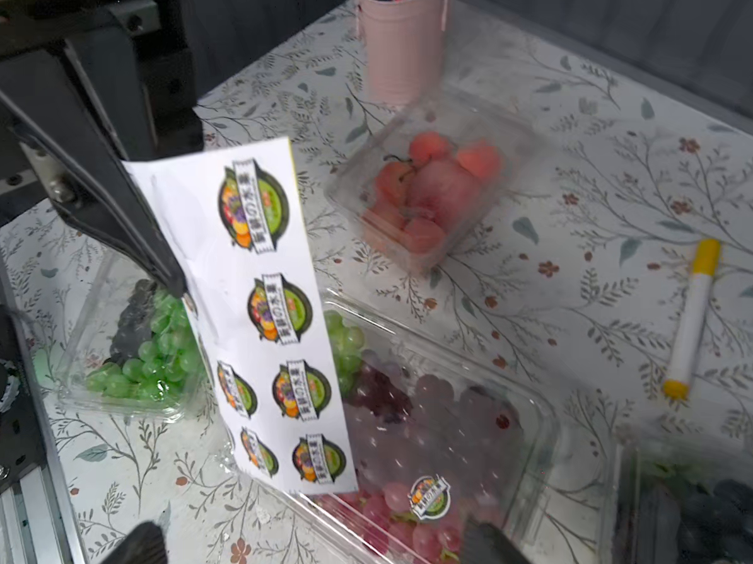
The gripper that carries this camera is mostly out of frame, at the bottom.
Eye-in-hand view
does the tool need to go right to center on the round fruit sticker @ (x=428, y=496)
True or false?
true
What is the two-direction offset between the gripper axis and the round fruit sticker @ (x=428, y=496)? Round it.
right by 6 cm and down by 11 cm
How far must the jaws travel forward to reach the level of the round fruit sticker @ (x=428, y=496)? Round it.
11 cm
